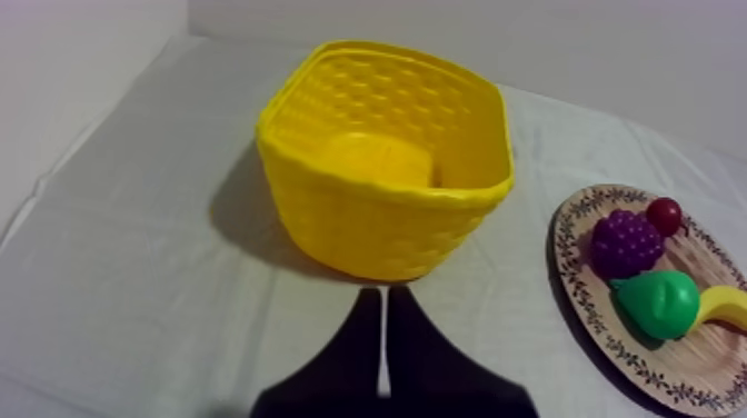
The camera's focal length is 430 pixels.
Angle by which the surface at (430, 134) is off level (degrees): 73 deg
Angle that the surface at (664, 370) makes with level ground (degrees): 10 deg
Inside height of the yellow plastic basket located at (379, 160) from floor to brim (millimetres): 113 millimeters
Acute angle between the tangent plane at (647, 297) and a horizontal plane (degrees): 75 deg
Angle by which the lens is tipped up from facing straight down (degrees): 47 deg
